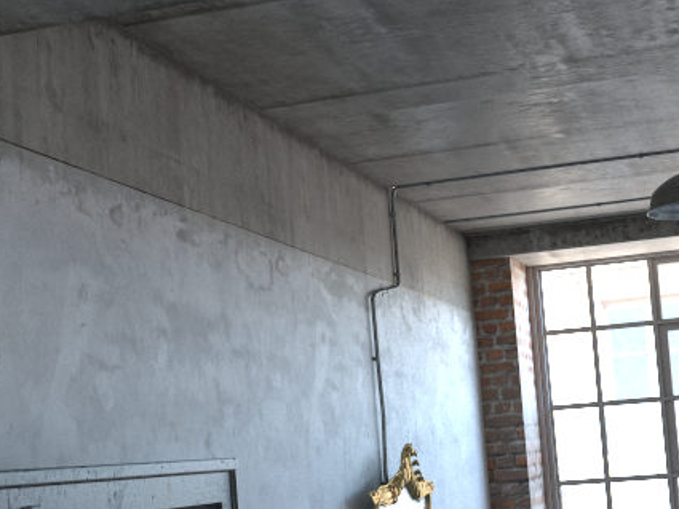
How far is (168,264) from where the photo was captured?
212 inches

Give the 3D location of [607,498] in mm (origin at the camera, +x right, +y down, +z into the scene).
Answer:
(2104, 1914, 10948)

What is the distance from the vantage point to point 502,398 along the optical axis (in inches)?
415

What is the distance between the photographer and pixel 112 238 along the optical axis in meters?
4.95

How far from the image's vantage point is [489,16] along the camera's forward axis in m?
5.42

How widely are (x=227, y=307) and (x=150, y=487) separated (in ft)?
7.50

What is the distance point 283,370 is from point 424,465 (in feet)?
8.20

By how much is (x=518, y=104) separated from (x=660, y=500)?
5090 mm

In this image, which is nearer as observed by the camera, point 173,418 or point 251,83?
point 173,418

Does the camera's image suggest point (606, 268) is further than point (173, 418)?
Yes

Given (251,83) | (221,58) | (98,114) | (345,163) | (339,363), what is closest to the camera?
(98,114)

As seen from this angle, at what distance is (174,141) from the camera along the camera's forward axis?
558 centimetres

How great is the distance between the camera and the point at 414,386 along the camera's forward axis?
870 centimetres

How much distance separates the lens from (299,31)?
544 cm

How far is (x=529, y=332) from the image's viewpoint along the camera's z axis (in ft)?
36.5

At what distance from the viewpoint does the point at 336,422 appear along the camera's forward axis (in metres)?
7.12

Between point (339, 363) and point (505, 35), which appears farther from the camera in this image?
point (339, 363)

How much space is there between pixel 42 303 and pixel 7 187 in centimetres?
38

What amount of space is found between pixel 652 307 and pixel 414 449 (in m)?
3.29

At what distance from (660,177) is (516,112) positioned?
2320mm

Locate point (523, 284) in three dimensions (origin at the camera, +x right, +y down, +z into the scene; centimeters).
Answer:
(145, 24, 1110)

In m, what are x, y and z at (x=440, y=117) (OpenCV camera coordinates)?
(0.49, -0.67, 6.95)

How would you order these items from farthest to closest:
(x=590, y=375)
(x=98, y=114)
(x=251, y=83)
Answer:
(x=590, y=375), (x=251, y=83), (x=98, y=114)
